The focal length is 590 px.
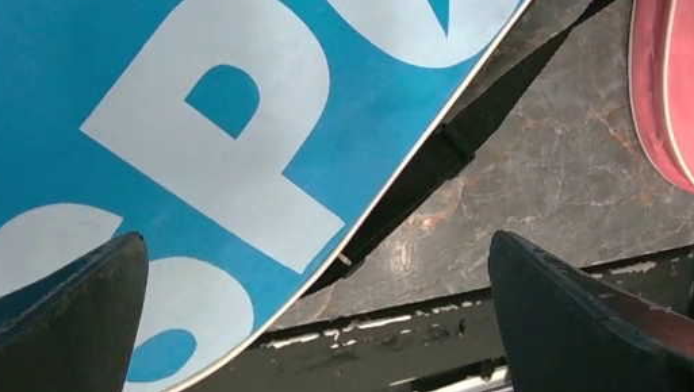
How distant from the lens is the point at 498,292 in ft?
0.471

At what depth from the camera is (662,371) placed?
0.076 meters

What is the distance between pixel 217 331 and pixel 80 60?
0.359 feet

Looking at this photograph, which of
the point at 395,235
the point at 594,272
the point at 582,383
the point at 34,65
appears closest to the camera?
the point at 582,383

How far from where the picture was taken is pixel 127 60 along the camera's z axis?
184mm

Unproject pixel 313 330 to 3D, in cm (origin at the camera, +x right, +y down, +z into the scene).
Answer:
(-1.7, 6.5, 28.6)

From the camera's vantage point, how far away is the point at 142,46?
185 mm

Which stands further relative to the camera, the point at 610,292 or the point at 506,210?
the point at 506,210

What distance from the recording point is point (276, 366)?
27.9 cm

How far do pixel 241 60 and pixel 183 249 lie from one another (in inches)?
2.75

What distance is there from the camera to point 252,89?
20.3cm

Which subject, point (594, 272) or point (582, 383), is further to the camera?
point (594, 272)

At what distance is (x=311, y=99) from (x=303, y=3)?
1.33 inches

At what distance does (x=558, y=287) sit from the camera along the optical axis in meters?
0.108

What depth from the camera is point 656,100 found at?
1.133 ft

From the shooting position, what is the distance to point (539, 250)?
13.0 centimetres

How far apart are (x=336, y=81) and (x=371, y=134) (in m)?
0.025

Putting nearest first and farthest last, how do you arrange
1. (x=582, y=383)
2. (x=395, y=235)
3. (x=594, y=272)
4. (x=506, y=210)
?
(x=582, y=383) → (x=395, y=235) → (x=506, y=210) → (x=594, y=272)

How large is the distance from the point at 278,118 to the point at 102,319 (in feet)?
0.356

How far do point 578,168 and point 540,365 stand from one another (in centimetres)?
26.0

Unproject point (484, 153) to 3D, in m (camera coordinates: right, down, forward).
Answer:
(0.073, -0.023, 0.313)

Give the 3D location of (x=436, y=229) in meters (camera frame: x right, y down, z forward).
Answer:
(0.046, 0.017, 0.309)

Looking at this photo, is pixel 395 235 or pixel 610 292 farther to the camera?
pixel 395 235
